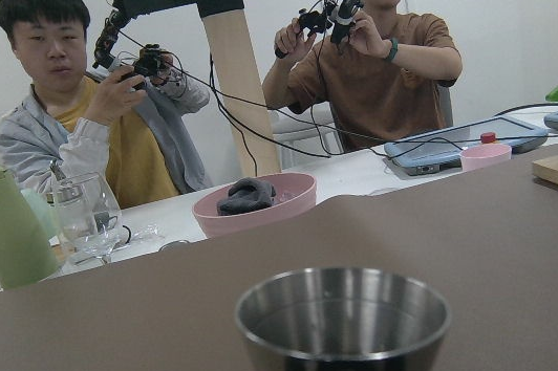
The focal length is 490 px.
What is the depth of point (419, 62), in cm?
134.5
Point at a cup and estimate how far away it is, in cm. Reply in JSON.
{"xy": [486, 154], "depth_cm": 77.4}
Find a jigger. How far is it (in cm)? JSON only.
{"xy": [344, 340], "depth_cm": 22.1}
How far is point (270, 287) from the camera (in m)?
0.21
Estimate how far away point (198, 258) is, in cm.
53.1
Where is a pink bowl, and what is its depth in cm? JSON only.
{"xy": [213, 224], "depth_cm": 68.2}
